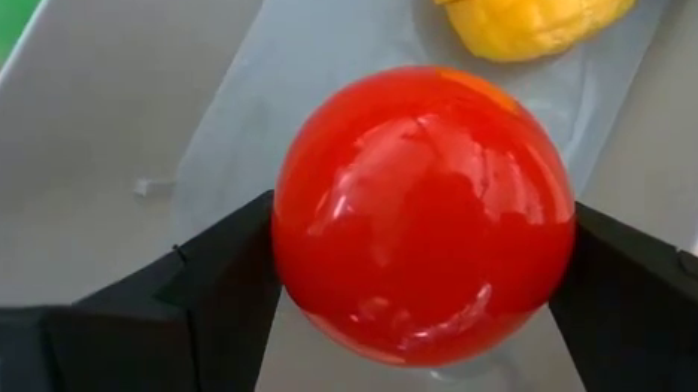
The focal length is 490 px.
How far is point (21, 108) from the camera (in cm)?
9.1
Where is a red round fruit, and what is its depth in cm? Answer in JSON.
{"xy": [422, 219], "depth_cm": 7.6}
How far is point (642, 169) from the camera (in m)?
0.134
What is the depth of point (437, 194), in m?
0.076
